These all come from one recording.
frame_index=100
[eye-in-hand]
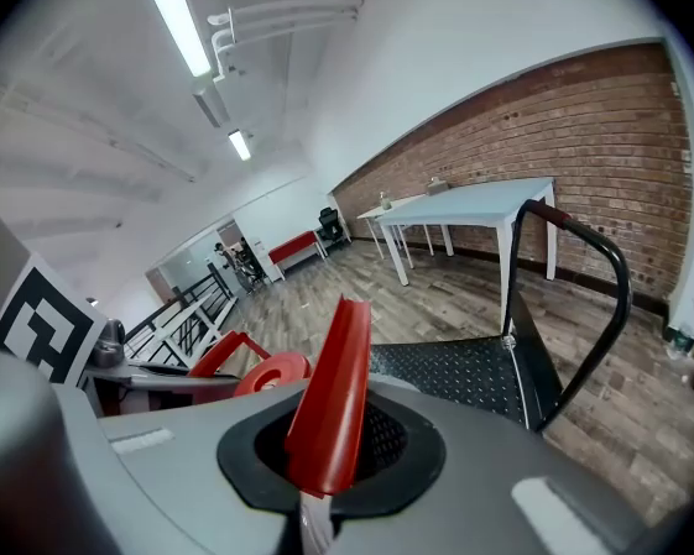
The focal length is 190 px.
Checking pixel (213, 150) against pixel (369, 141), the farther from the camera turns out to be pixel (213, 150).
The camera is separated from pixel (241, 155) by 3.04 metres.
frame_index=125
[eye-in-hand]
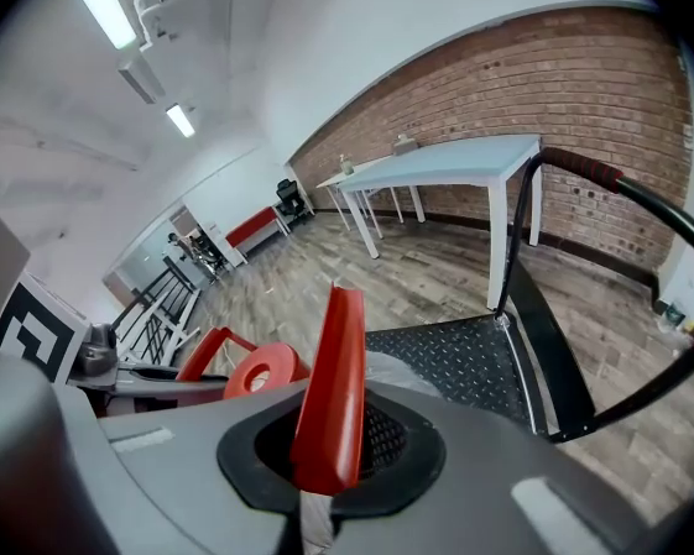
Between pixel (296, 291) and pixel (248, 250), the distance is 3.04 metres.
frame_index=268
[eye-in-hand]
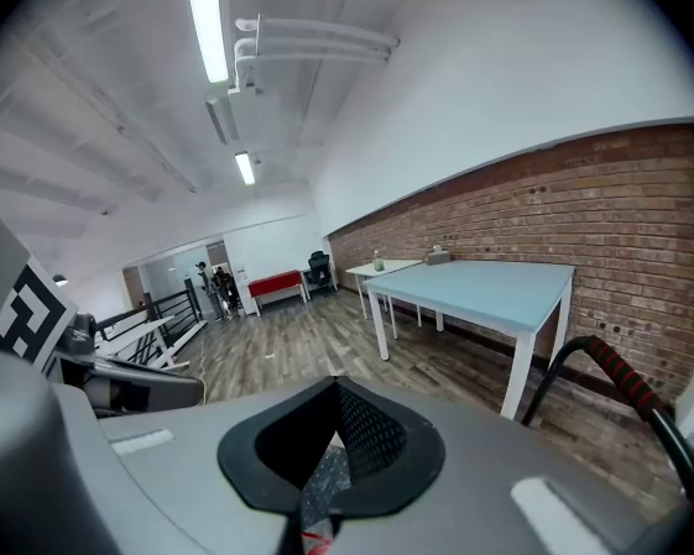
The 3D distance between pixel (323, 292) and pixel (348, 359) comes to 3.08 metres.
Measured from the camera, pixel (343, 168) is 2.68 metres away.
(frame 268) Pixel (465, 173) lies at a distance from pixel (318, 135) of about 2.70 metres.
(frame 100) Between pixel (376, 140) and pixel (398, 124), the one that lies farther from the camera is pixel (376, 140).
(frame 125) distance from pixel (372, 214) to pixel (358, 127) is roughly 1.03 metres
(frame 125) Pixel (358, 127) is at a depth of 1.77 metres.
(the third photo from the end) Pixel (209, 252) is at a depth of 4.59 metres.
